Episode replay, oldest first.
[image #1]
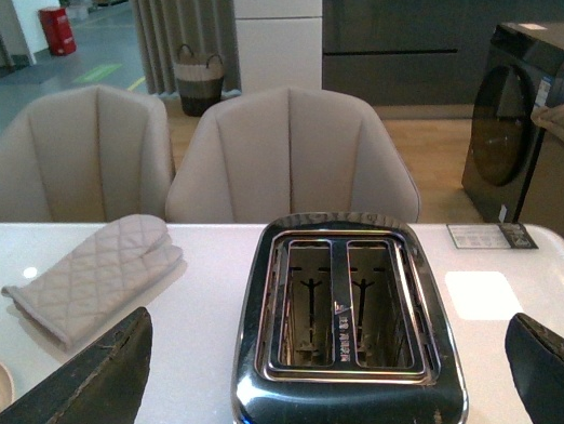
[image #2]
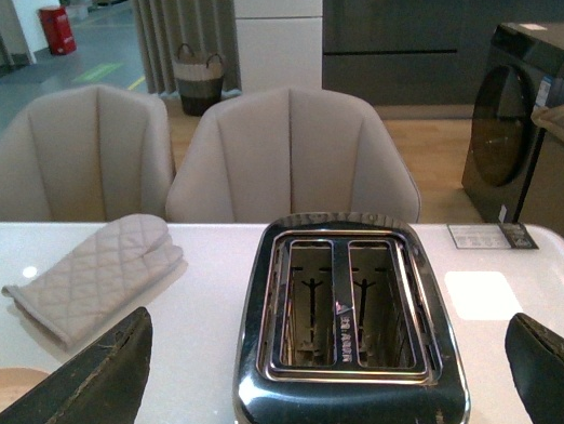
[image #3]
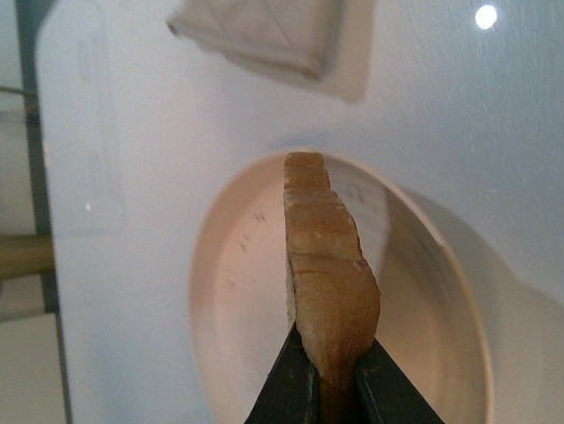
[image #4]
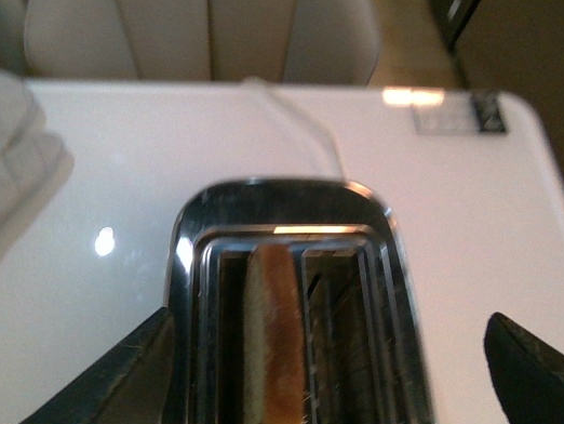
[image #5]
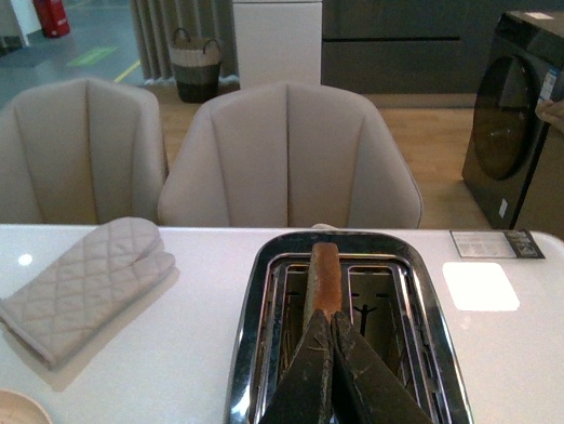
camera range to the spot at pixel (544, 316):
56.8 centimetres
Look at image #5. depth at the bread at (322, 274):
12.5 centimetres
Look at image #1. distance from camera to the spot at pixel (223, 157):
89.2 centimetres
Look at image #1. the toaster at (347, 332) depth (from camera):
30.3 centimetres
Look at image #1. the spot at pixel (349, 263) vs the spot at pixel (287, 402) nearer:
The spot at pixel (287, 402)
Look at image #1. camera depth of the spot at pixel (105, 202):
103.2 centimetres
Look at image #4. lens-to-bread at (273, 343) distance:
19.8 centimetres
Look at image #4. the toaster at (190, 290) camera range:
25.8 centimetres
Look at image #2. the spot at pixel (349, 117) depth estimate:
88.9 centimetres
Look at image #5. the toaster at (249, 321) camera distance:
32.3 centimetres
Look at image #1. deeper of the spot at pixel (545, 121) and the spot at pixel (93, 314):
The spot at pixel (545, 121)
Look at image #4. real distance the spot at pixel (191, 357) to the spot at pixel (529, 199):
49.8 centimetres
